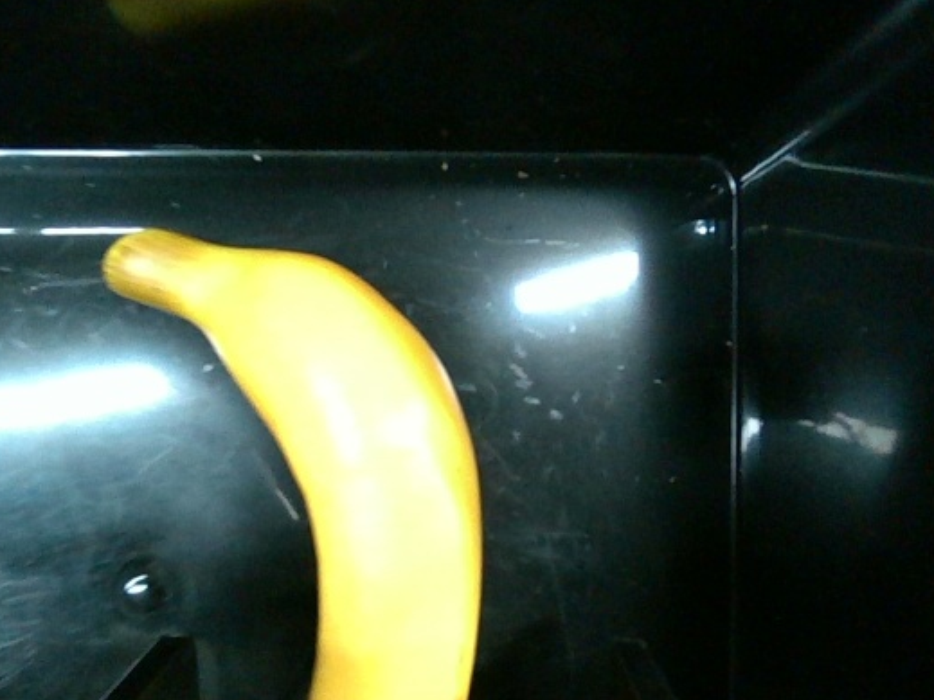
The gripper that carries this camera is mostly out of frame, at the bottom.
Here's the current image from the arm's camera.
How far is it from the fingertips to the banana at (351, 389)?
74 millimeters.

